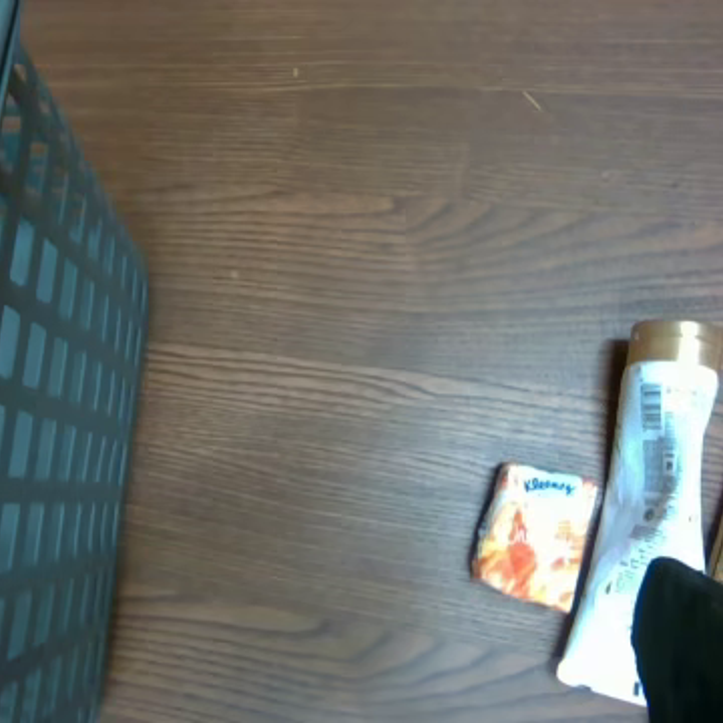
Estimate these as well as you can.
Relative to my fingers, the gold cap is on my right.
Depth-wise, along the approach, the gold cap lies in front of the fingers by 26.4 cm.
